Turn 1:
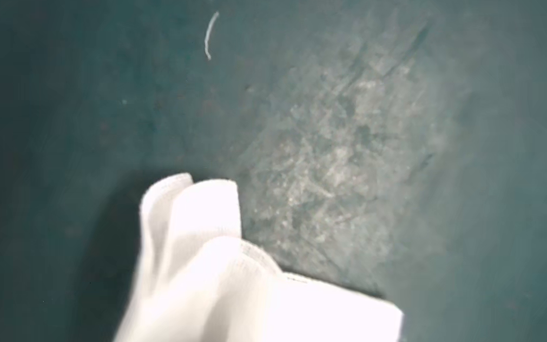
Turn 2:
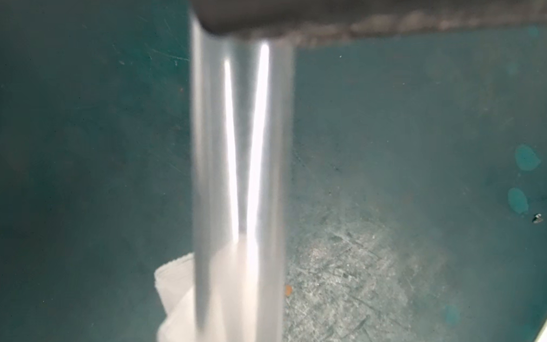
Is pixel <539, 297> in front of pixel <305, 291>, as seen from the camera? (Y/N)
N

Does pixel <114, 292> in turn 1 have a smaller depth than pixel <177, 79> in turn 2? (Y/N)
Y

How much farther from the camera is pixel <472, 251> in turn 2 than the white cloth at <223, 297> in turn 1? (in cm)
15.4 centimeters

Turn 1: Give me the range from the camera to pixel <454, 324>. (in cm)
11.9 centimeters

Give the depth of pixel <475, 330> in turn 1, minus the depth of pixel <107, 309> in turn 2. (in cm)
-6.8 centimeters

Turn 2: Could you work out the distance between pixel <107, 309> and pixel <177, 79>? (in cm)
12.8 centimeters

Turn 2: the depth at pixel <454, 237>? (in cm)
25.0 centimeters

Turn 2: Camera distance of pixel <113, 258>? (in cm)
19.2 centimeters

